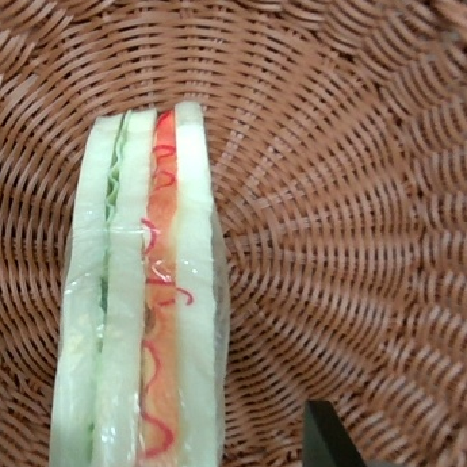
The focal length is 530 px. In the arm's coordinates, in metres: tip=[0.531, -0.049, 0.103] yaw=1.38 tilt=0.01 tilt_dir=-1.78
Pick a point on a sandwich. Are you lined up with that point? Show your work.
Sandwich: pixel (141, 329)
Where the gripper would land: (152, 407)
Offset right in the picture ≈ -0.003 m
Offset up in the picture ≈ 0.027 m
Picture right, in the arm's axes = (cos(yaw), sin(yaw)) = (cos(1.38), sin(1.38)) = (0.190, 0.982)
Picture up, in the arm's axes = (-sin(yaw), cos(yaw)) = (-0.982, 0.190)
Move = offset right × picture right + offset up × picture up = -0.003 × (0.190, 0.982) + 0.027 × (-0.982, 0.190) = (-0.027, 0.002) m
Target = tip + move = (0.531, -0.049) + (-0.027, 0.002) = (0.504, -0.047) m
Distance to move = √((-0.027)² + 0.002²) = 0.027 m
Lined up (within 0.02 m)? 0.027 ≥ 0.02, so no
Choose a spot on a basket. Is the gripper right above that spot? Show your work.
Basket: pixel (405, 179)
Where the gripper would land: (152, 407)
Offset right in the picture ≈ 0.110 m
Offset up in the picture ≈ 0.065 m
Picture right, in the arm's axes = (cos(yaw), sin(yaw)) = (cos(1.38), sin(1.38)) = (0.190, 0.982)
Picture up, in the arm's axes = (-sin(yaw), cos(yaw)) = (-0.982, 0.190)
Move = offset right × picture right + offset up × picture up = 0.110 × (0.190, 0.982) + 0.065 × (-0.982, 0.190) = (-0.043, 0.120) m
Target = tip + move = (0.531, -0.049) + (-0.043, 0.120) = (0.488, 0.071) m
Distance to move = √((-0.043)² + 0.120²) = 0.127 m
Lined up (within 0.02 m)? 0.127 ≥ 0.02, so no
